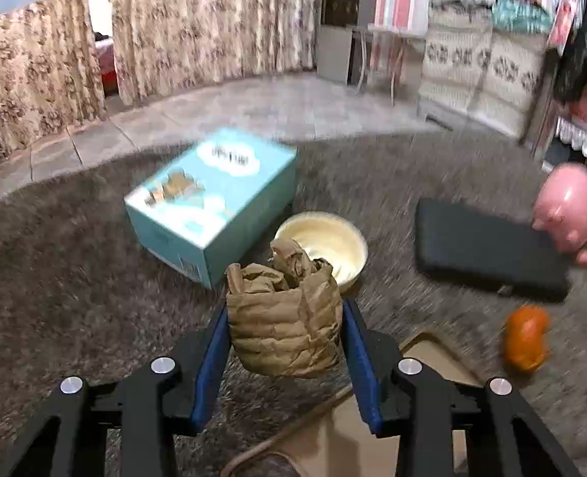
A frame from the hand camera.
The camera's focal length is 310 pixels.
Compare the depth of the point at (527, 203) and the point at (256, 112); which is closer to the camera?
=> The point at (527, 203).
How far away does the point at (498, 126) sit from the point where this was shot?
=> 1.55 m.
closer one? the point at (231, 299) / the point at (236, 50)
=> The point at (231, 299).
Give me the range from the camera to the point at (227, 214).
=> 0.18 m.
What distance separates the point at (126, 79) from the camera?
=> 1.71 m.
